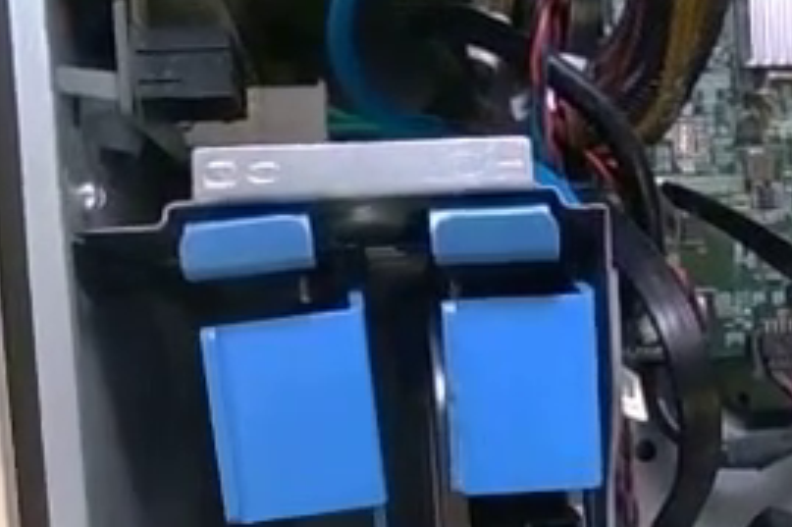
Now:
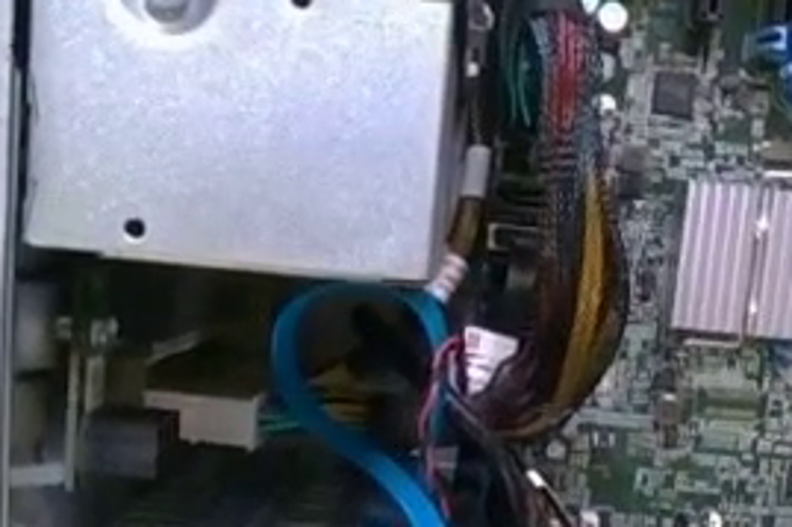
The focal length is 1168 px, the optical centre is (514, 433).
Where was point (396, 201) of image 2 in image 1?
out of view
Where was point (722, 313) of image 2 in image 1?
out of view
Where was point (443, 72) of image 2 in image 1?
out of view
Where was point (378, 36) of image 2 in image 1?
out of view
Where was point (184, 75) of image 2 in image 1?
out of view
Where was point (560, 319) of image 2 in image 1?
out of view
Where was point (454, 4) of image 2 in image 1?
out of view
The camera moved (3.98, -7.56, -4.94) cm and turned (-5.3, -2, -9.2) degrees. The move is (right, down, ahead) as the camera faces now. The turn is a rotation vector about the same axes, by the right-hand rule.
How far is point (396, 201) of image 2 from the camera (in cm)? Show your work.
Match in image 1: out of view, so can't triangulate
Estimated depth ≈ 17.8 cm
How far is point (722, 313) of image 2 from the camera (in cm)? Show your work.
Match in image 1: out of view, so can't triangulate
Estimated depth ≈ 32.2 cm
